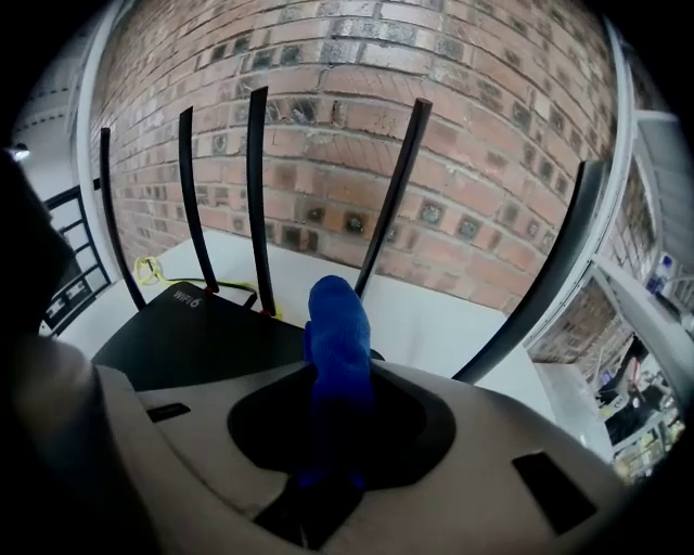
depth from camera for the cloth located at (x=337, y=321)
I need it in cm. Roughly is fine. Format: JSON
Answer:
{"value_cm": 10}
Does pixel (x=268, y=272) or pixel (x=365, y=252) sit farther from the camera? Format: JSON
Answer:
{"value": "pixel (x=365, y=252)"}
Which has the larger distance to the camera, pixel (x=258, y=223) or pixel (x=382, y=288)? Format: JSON
Answer:
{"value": "pixel (x=382, y=288)"}
Let me know the depth of pixel (x=367, y=368). I need it in cm. Roughly is fine. Format: JSON
Answer:
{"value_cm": 8}
i need the depth for pixel (x=347, y=324)
I need it in cm. Roughly is fine. Format: JSON
Answer:
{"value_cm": 10}
Tell me the distance between pixel (x=310, y=263) and the cloth located at (x=337, y=321). I need it in cm. Roughly is fine. Format: JSON
Answer:
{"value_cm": 24}
How far does the camera sit from pixel (x=310, y=263) (cm)? Roughly is fine. Format: JSON
Answer:
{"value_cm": 33}
